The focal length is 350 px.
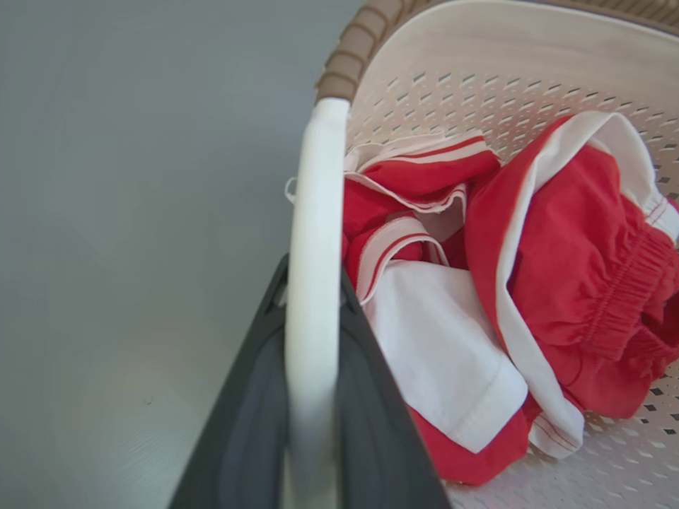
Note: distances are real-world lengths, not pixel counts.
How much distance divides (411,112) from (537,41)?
58mm

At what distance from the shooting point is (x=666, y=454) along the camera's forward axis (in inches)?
7.26

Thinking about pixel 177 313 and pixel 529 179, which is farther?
pixel 177 313

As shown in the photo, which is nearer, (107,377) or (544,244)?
(544,244)

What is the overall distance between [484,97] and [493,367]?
0.13 m

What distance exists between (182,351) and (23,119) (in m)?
0.19

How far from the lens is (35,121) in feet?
0.65

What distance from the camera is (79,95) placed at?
206 millimetres

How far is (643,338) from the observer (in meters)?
0.19

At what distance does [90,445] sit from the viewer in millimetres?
208

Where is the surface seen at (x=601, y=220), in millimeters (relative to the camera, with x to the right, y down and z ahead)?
(111, -15, 157)

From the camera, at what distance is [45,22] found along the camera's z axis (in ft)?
0.66

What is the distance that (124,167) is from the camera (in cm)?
21.4

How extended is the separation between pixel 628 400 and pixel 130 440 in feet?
1.01

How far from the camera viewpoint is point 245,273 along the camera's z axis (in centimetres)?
23.5

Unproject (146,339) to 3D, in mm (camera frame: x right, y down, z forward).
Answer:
(-128, 57, 217)
